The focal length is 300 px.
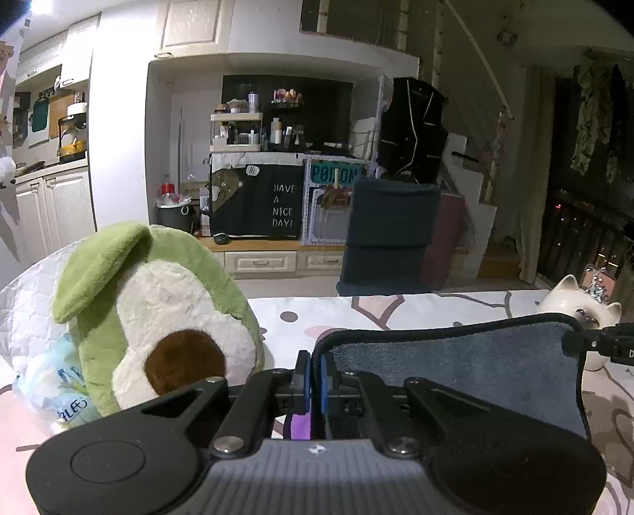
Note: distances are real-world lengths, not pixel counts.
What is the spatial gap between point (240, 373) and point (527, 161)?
321.0 cm

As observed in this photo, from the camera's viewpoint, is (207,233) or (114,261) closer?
(114,261)

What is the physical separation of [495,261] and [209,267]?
2740mm

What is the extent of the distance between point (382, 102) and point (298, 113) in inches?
21.81

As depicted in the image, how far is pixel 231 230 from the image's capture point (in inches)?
75.46

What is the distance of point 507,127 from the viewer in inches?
67.85

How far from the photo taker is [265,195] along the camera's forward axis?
184.0 cm

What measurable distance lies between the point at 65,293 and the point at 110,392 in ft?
0.286

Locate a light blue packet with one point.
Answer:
(56, 380)

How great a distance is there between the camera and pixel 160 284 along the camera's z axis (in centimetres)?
21.5

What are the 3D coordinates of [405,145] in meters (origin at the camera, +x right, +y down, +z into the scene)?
(0.573, -0.923, 1.673)

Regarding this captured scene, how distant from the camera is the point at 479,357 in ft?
0.649

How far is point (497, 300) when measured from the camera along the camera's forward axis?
1.676 feet

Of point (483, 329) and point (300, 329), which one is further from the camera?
point (300, 329)

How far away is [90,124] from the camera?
1.240m

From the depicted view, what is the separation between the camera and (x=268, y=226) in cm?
194.4

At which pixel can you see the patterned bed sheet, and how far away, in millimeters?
(357,313), 435 millimeters

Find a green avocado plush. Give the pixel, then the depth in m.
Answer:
(159,317), 0.210 m

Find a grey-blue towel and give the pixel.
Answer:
(456, 369)

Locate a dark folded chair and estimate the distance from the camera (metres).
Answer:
(390,234), 1.099 metres

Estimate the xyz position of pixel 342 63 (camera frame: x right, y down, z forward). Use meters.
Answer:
(0.161, -1.410, 1.447)

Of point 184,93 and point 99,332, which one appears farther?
point 184,93
